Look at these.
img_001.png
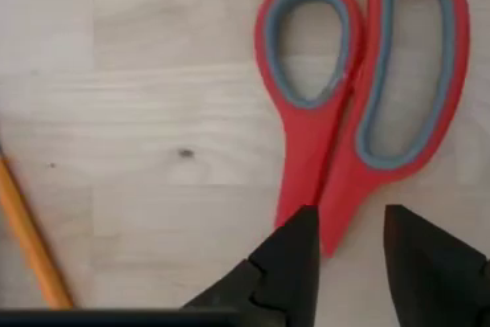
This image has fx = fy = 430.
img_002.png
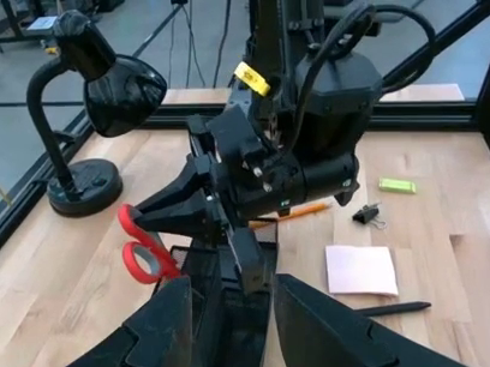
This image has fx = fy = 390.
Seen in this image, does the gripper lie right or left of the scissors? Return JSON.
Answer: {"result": "right"}
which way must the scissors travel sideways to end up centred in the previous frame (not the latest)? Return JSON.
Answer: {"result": "left"}
